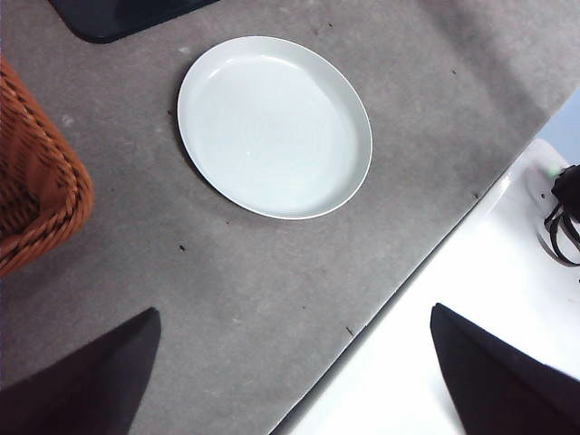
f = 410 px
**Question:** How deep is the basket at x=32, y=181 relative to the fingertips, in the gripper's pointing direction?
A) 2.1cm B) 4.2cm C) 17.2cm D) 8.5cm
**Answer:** C)

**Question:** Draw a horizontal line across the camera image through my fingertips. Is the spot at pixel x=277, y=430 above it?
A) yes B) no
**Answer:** B)

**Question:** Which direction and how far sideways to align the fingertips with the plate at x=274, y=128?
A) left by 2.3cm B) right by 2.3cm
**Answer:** A)

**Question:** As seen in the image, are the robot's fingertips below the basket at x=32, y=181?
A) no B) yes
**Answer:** B)

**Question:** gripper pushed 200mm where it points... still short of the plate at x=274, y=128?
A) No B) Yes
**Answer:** B)

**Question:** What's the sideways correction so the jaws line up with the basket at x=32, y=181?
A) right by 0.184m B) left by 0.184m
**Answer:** B)

